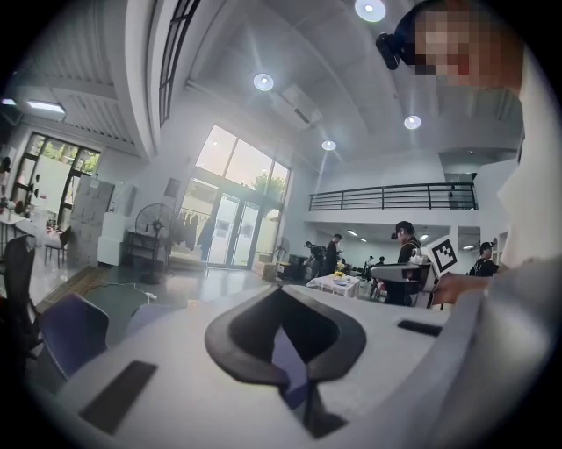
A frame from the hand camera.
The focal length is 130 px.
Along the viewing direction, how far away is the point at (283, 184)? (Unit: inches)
372.1in
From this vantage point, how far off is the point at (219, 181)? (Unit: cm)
664.5cm
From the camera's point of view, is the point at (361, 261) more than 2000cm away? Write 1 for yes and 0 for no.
0
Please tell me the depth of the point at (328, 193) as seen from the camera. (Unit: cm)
913.8cm
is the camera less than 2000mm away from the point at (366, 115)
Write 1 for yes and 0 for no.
0
